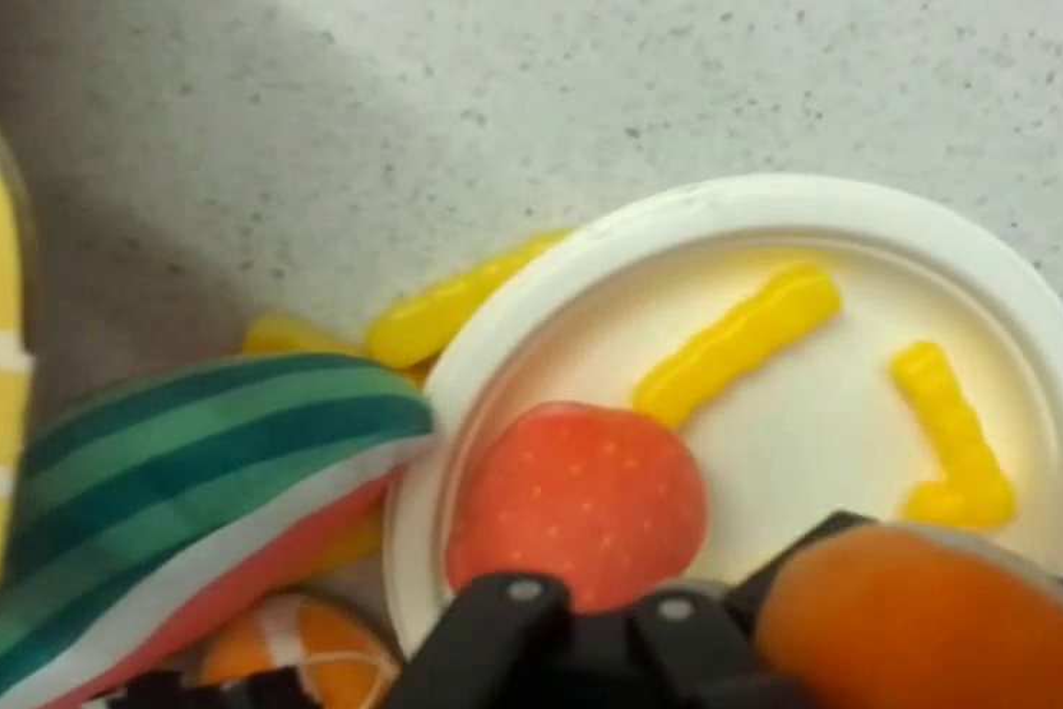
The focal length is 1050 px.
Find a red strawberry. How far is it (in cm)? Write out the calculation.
Position in the image: (584, 511)
Edges: (461, 486), (706, 527)
Apparent size = sqrt((706 - 461)^2 + (527 - 486)^2) = 248 px
Physical size ≈ 5.3 cm
Distance from the camera = focal length * physical size / apparent size = 1050 * 5.3 / 248 = 22.4 cm
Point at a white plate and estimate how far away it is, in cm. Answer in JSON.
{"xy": [828, 437], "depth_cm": 25.8}
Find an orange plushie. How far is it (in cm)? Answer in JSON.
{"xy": [958, 666], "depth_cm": 11.3}
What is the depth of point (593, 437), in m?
0.22
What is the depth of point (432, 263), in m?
0.23
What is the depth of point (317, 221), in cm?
22.8
